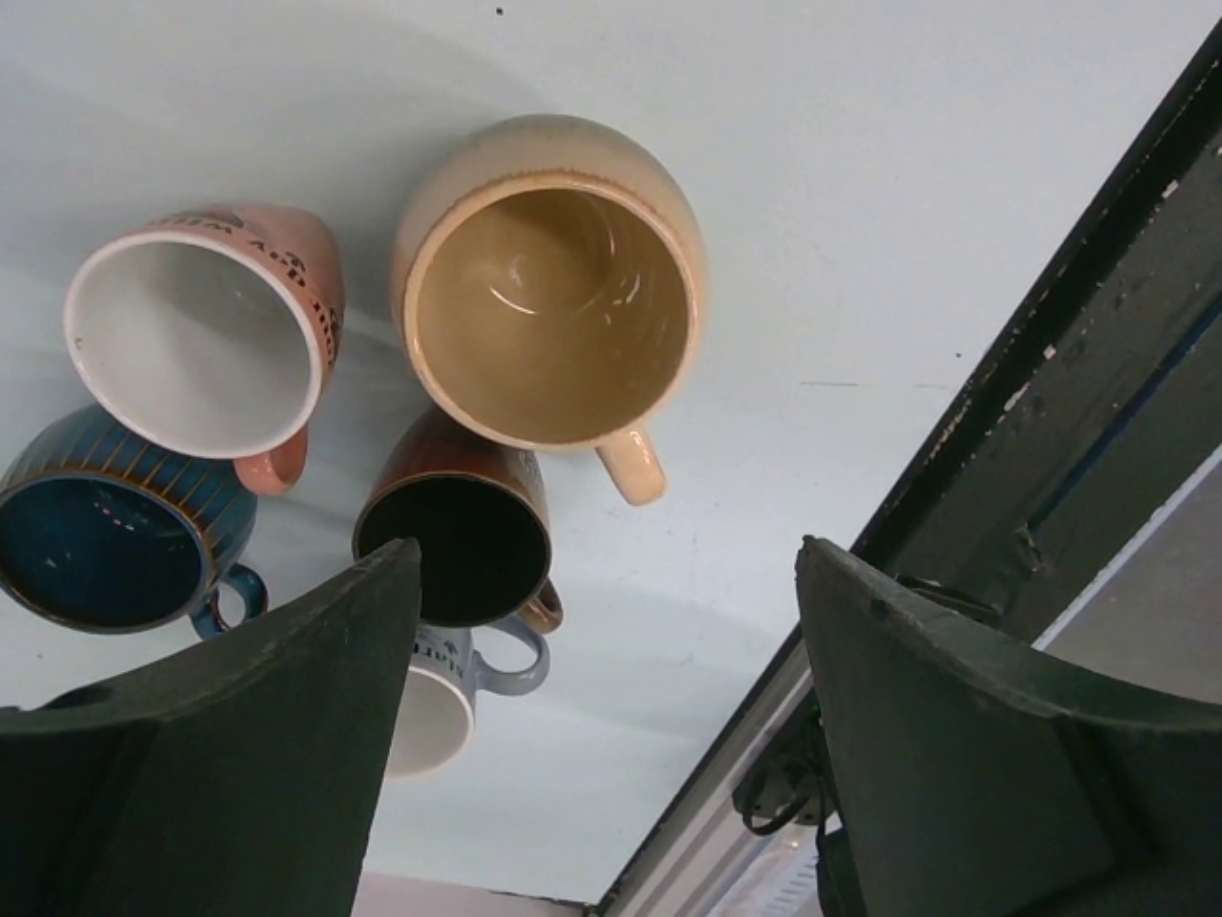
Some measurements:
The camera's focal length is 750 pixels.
Using column numbers that increase to the right, is the column of the dark blue mug at (x=125, y=533) the bigger number compared with the white mug at (x=434, y=726)?
No
Once the image is turned upside down by a half-turn rotation, is the dark blue mug at (x=125, y=533) on the left or right of the white mug at (x=434, y=726)?
Right
